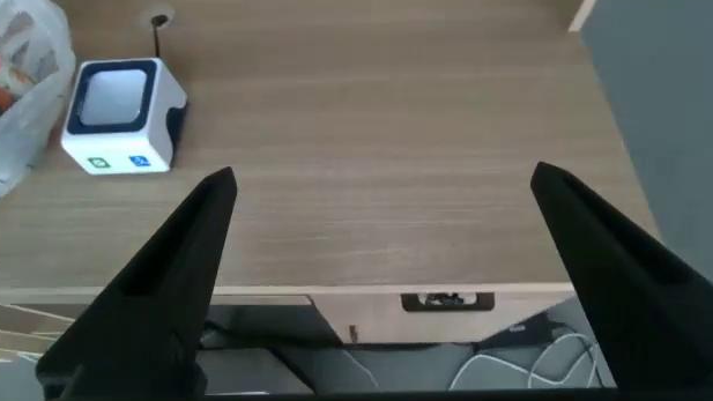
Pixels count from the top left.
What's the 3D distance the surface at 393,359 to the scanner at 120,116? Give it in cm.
Just about 91 centimeters.
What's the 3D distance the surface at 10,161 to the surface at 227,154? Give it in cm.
Just about 23 centimeters.
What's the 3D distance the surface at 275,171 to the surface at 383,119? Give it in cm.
Just about 14 centimeters.
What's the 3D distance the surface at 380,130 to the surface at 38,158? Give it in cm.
Just about 40 centimeters.
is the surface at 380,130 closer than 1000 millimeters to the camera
Yes
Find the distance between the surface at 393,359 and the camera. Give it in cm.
The surface at 393,359 sits about 104 centimeters away.
